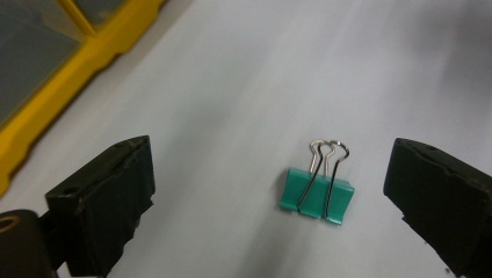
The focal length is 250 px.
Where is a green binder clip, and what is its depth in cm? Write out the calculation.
Position in the image: (318, 199)
Edge pixels: (290, 169), (351, 186)
Apparent size = sqrt((351 - 290)^2 + (186 - 169)^2) = 63 px
Actual size: about 3.9 cm
Depth = focal length * actual size / apparent size = 250 * 3.9 / 63 = 15.5 cm
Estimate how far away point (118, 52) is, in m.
0.230
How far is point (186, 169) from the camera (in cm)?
18.5
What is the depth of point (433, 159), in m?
0.074
